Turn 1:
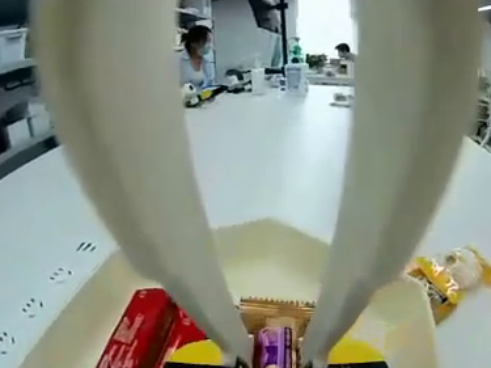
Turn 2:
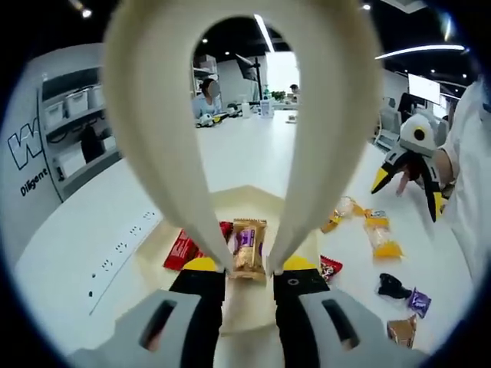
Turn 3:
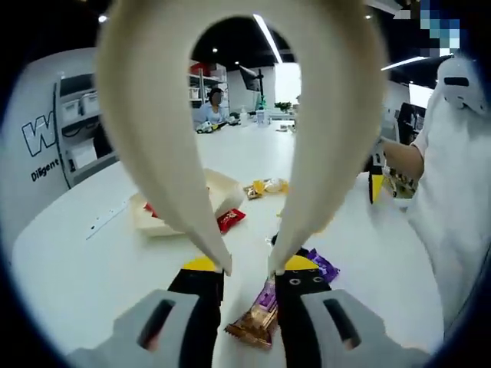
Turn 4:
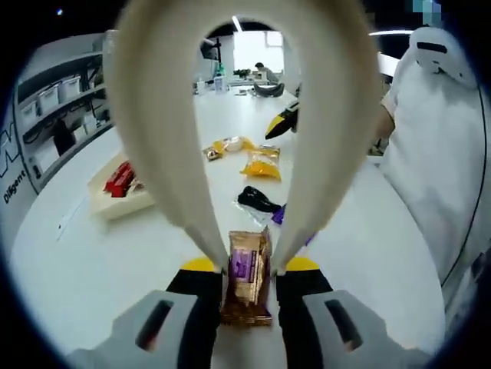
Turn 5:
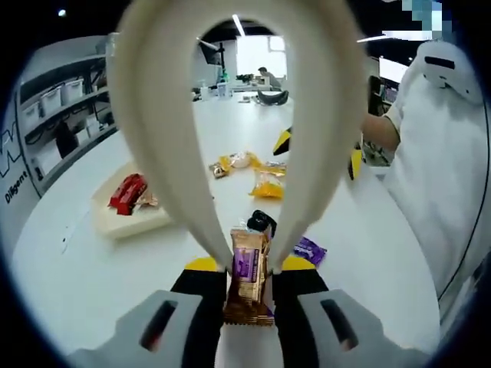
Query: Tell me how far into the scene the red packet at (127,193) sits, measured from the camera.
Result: 0.206 m
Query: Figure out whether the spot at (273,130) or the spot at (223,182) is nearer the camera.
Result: the spot at (223,182)
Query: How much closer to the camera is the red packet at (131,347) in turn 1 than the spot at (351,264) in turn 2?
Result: 0.028 m
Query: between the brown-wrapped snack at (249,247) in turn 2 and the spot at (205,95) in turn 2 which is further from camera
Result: the spot at (205,95) in turn 2
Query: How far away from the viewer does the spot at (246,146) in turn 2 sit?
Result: 0.540 m
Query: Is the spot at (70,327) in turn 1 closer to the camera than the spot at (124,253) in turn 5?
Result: yes
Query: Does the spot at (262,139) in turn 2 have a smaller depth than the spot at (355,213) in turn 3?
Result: no
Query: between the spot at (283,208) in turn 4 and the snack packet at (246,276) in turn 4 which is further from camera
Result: the spot at (283,208) in turn 4
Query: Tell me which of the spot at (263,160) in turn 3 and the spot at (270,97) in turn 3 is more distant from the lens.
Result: the spot at (270,97) in turn 3
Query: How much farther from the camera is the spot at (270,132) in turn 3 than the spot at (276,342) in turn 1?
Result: 0.874 m
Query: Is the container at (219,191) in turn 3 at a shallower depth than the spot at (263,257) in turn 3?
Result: no
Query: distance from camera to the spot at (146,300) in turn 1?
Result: 0.144 m
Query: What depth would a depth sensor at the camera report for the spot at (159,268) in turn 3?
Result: 0.157 m
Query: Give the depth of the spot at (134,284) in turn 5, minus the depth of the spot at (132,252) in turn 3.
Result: -0.059 m
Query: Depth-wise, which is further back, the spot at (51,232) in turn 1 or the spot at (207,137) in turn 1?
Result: the spot at (207,137) in turn 1
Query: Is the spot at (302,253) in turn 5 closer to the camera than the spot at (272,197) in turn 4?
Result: yes
